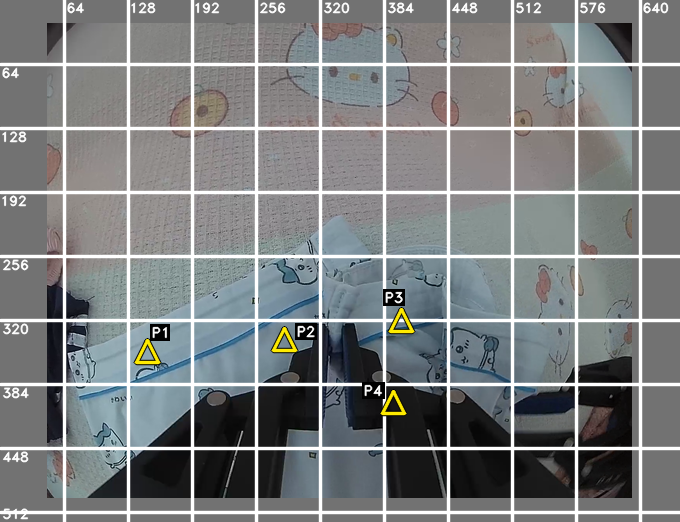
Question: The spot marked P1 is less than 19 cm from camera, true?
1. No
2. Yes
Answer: 2

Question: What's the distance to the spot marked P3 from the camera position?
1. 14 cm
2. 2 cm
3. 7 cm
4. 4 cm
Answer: 1

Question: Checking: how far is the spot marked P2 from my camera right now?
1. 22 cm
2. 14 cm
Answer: 2

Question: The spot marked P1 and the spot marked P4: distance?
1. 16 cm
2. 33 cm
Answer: 1

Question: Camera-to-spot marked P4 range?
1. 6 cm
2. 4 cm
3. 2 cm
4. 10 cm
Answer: 1

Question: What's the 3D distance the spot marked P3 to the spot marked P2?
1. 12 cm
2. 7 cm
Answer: 2

